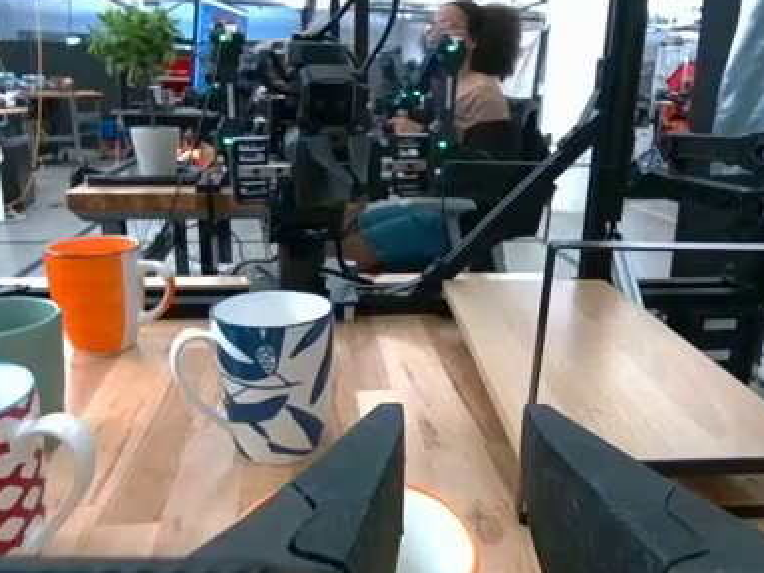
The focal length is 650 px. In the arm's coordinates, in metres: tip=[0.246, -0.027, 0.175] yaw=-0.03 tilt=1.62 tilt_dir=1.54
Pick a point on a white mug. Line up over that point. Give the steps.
White mug: at (418, 554)
Going straight down, the gripper lands: below the image
Error right in the image ≈ -0.007 m
Error up in the image ≈ 0.088 m
Image right, in the arm's axes = (cos(yaw), sin(yaw)) = (cos(-0.03), sin(-0.03)) = (1.000, -0.030)
Image up, in the arm's axes = (-sin(yaw), cos(yaw)) = (0.030, 1.000)
Move = error right × image right + error up × image up = -0.007 × (1.000, -0.030) + 0.088 × (0.030, 1.000) = (-0.004, 0.088) m
Goal = tip + move = (0.246, -0.027) + (-0.004, 0.088) = (0.242, 0.061) m
Length of the move = √((-0.004)² + 0.088²) = 0.088 m
Already lined up (within 0.02 m)? 0.088 ≥ 0.02, so no
